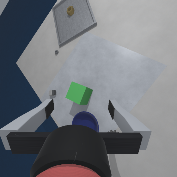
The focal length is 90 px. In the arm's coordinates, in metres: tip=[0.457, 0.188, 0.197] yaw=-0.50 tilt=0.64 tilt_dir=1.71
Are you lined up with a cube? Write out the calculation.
Cube: pixel (79, 93)
Where the gripper would land, going straight down: (101, 104)
Offset right in the image ~ -0.055 m
Offset up in the image ~ 0.032 m
Image right, in the arm's axes = (cos(yaw), sin(yaw)) = (cos(-0.50), sin(-0.50)) = (0.878, -0.479)
Image up, in the arm's axes = (-sin(yaw), cos(yaw)) = (0.479, 0.878)
Move = offset right * image right + offset up * image up = -0.055 * (0.878, -0.479) + 0.032 * (0.479, 0.878) = (-0.033, 0.054) m
Goal = tip + move = (0.457, 0.188) + (-0.033, 0.054) = (0.424, 0.242) m
Distance to move = sqrt((-0.033)**2 + 0.054**2) = 0.063 m
Lined up (within 0.02 m)? 0.063 >= 0.02, so no
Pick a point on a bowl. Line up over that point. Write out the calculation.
Bowl: pixel (86, 120)
Where the gripper would land, going straight down: (101, 104)
Offset right in the image ~ -0.054 m
Offset up in the image ~ -0.054 m
Image right, in the arm's axes = (cos(yaw), sin(yaw)) = (cos(-0.50), sin(-0.50)) = (0.878, -0.479)
Image up, in the arm's axes = (-sin(yaw), cos(yaw)) = (0.479, 0.878)
Move = offset right * image right + offset up * image up = -0.054 * (0.878, -0.479) + (-0.054) * (0.479, 0.878) = (-0.073, -0.022) m
Goal = tip + move = (0.457, 0.188) + (-0.073, -0.022) = (0.384, 0.166) m
Distance to move = sqrt((-0.073)**2 + (-0.022)**2) = 0.076 m
Already lined up (within 0.02 m)? 0.076 >= 0.02, so no
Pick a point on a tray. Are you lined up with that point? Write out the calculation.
Tray: pixel (73, 22)
Where the gripper would land, going straight down: (101, 104)
Offset right in the image ~ -0.129 m
Offset up in the image ~ 0.377 m
Image right, in the arm's axes = (cos(yaw), sin(yaw)) = (cos(-0.50), sin(-0.50)) = (0.878, -0.479)
Image up, in the arm's axes = (-sin(yaw), cos(yaw)) = (0.479, 0.878)
Move = offset right * image right + offset up * image up = -0.129 * (0.878, -0.479) + 0.377 * (0.479, 0.878) = (0.067, 0.393) m
Goal = tip + move = (0.457, 0.188) + (0.067, 0.393) = (0.524, 0.581) m
Distance to move = sqrt(0.067**2 + 0.393**2) = 0.399 m
Lined up (within 0.02 m)? 0.399 >= 0.02, so no
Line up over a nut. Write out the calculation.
Nut: pixel (56, 52)
Where the gripper would land, going straight down: (101, 104)
Offset right in the image ~ -0.210 m
Offset up in the image ~ 0.238 m
Image right, in the arm's axes = (cos(yaw), sin(yaw)) = (cos(-0.50), sin(-0.50)) = (0.878, -0.479)
Image up, in the arm's axes = (-sin(yaw), cos(yaw)) = (0.479, 0.878)
Move = offset right * image right + offset up * image up = -0.210 * (0.878, -0.479) + 0.238 * (0.479, 0.878) = (-0.070, 0.310) m
Goal = tip + move = (0.457, 0.188) + (-0.070, 0.310) = (0.387, 0.498) m
Distance to move = sqrt((-0.070)**2 + 0.310**2) = 0.318 m
Already lined up (within 0.02 m)? 0.318 >= 0.02, so no
